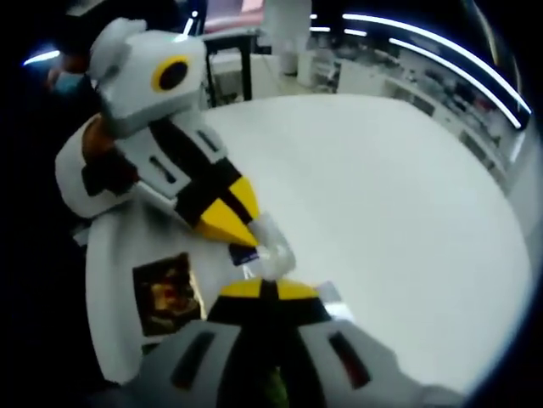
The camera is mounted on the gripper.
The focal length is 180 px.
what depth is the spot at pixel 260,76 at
1488 millimeters.
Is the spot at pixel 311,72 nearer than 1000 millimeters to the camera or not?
no
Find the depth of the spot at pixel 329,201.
179 millimeters from the camera.
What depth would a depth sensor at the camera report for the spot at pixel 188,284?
It's 121 millimeters away.
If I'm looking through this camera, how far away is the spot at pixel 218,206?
I'd say 119 millimeters.
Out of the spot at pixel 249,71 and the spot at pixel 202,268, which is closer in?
I'd say the spot at pixel 202,268.
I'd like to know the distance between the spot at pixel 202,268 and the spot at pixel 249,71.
Estimated: 685 millimeters.
